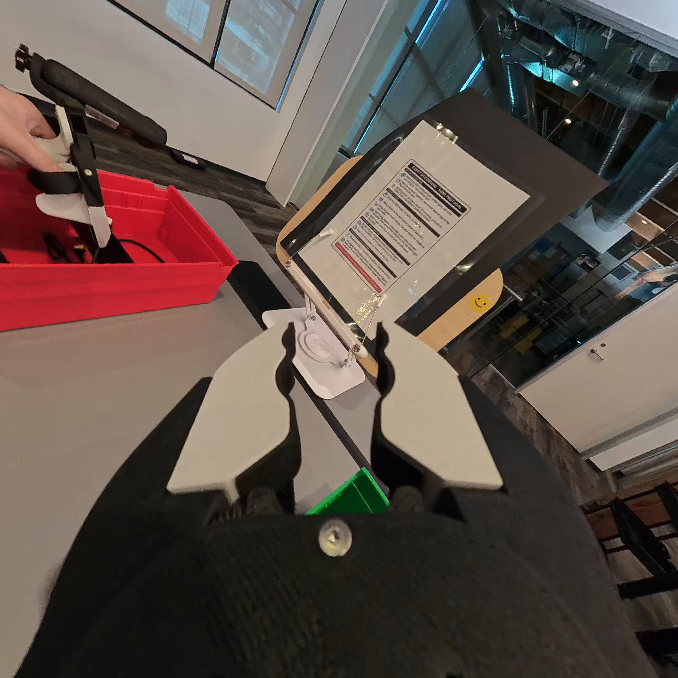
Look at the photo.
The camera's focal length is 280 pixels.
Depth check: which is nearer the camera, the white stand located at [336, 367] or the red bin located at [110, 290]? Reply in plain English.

I'd say the red bin.

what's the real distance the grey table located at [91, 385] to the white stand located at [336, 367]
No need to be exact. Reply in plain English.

About 39 cm.

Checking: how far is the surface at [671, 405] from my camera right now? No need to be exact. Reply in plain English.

About 285 cm from the camera.

